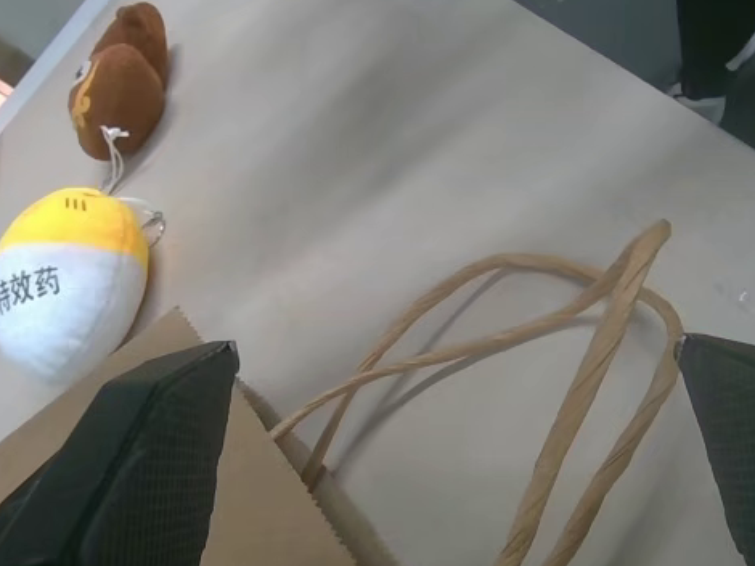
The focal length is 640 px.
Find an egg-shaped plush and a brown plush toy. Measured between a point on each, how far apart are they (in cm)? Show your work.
Egg-shaped plush: pixel (69, 266), depth: about 25.5 cm
Brown plush toy: pixel (119, 86), depth: about 34.3 cm
Offset in the image plane: about 10.9 cm
Depth offset = 34.3 - 25.5 = 8.8 cm
Distance = sqrt(offset in the image plane^2 + depth offset^2) = sqrt(10.9^2 + 8.8^2) = 14.0 cm
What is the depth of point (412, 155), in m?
0.216
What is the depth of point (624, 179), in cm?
16.0
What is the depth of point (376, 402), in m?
0.175
